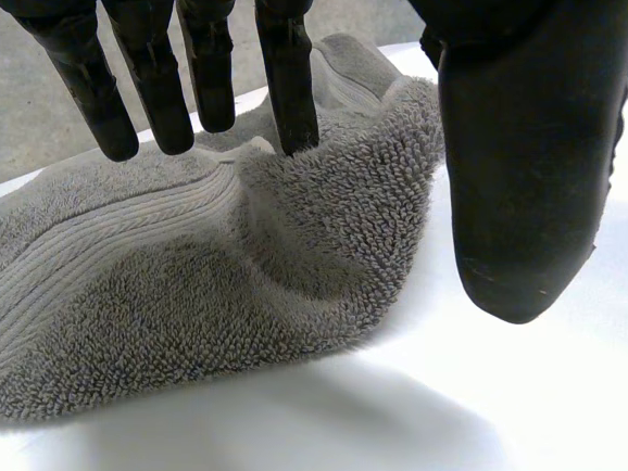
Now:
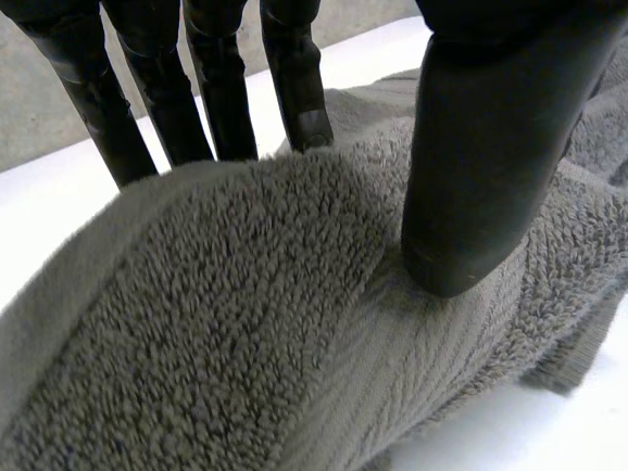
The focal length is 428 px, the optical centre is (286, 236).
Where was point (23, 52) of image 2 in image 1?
out of view
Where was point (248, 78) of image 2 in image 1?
hidden
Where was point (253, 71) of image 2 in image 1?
hidden
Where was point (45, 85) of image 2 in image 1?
out of view
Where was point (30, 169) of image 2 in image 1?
out of view
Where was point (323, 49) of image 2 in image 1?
hidden
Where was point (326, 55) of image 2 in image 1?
hidden
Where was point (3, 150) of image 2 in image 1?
out of view
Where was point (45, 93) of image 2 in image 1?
out of view
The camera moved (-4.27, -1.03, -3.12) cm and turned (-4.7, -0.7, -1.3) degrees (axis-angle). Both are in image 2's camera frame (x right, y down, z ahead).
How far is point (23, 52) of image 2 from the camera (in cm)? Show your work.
Same point in image 1: out of view, so can't triangulate
Estimated depth: about 55.5 cm
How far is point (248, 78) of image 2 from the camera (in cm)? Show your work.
Same point in image 1: hidden, so can't triangulate
Estimated depth: about 75.1 cm
